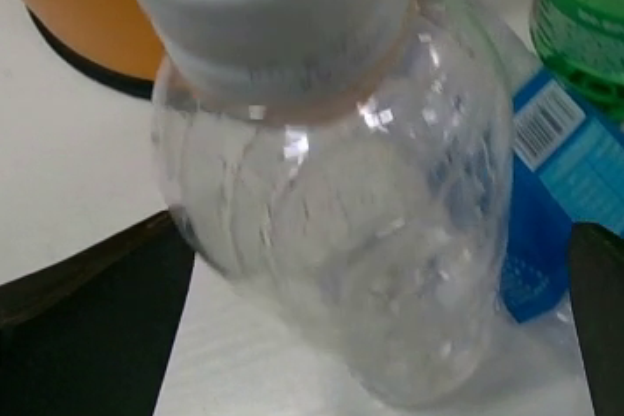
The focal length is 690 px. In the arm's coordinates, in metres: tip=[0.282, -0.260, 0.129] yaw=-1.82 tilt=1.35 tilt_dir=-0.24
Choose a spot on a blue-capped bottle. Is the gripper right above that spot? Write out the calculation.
Blue-capped bottle: pixel (335, 123)
Spot straight below the gripper: (375, 238)
Offset right in the picture ~ 0.000 m
Offset up in the picture ~ -0.006 m (as if seen from straight overhead; perspective puts the point's pixel above the landing spot)
Picture right, in the arm's axes = (cos(yaw), sin(yaw)) = (cos(-1.82), sin(-1.82)) = (-0.247, -0.969)
Picture up, in the arm's axes = (-sin(yaw), cos(yaw)) = (0.969, -0.247)
Move = offset right * picture right + offset up * picture up = 0.000 * (-0.247, -0.969) + (-0.006) * (0.969, -0.247) = (-0.006, 0.001) m
New position = tip + move = (0.282, -0.260) + (-0.006, 0.001) = (0.276, -0.259) m
Distance to move = sqrt((-0.006)**2 + 0.001**2) = 0.006 m
Lined up (within 0.02 m)? 0.006 < 0.02, so yes
